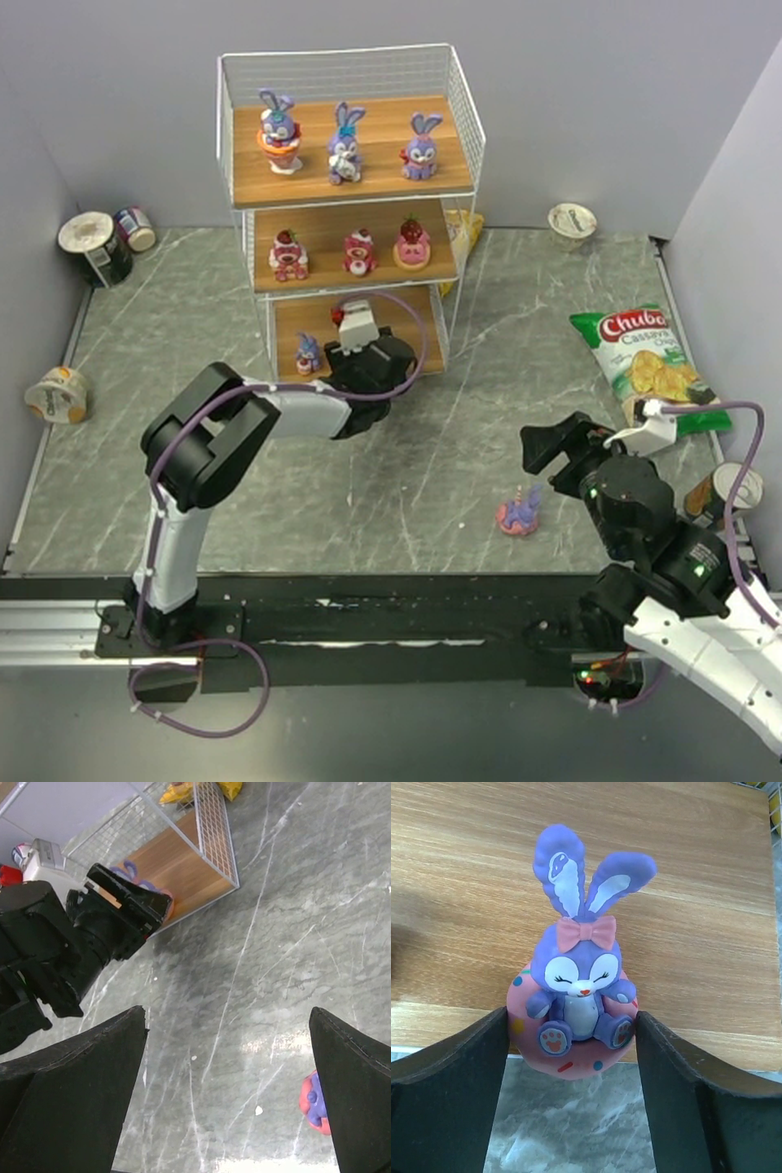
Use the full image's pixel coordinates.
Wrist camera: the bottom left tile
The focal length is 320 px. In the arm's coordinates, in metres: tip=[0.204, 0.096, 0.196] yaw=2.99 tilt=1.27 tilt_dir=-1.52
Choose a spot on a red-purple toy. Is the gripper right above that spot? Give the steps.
Red-purple toy: pixel (313, 1101)
Going straight down, the gripper lands at: (346, 1051)
Error right in the picture ~ -0.024 m
Error up in the picture ~ -0.044 m
Picture right, in the arm's axes = (cos(yaw), sin(yaw)) = (cos(2.99), sin(2.99)) = (-0.989, 0.151)
Picture up, in the arm's axes = (-sin(yaw), cos(yaw)) = (-0.151, -0.989)
Move = error right * picture right + error up * picture up = -0.024 * (-0.989, 0.151) + (-0.044) * (-0.151, -0.989) = (0.030, 0.040) m
Target = tip + move = (0.204, 0.096) + (0.030, 0.040) = (0.234, 0.136) m
Distance to move = sqrt(0.030**2 + 0.040**2) = 0.050 m
Lined up (within 0.02 m)? 0.050 >= 0.02, so no
